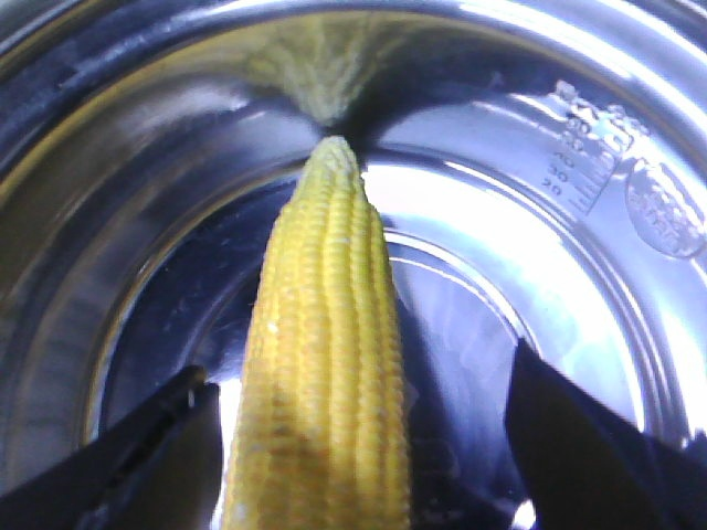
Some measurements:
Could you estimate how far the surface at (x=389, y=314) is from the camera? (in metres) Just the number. 0.140
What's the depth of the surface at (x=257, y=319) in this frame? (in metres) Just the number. 0.142
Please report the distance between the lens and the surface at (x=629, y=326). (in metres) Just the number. 0.168
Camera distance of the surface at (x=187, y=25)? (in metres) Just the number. 0.150
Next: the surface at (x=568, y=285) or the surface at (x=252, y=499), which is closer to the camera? surface at (x=252, y=499)
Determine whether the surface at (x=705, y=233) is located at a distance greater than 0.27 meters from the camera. No
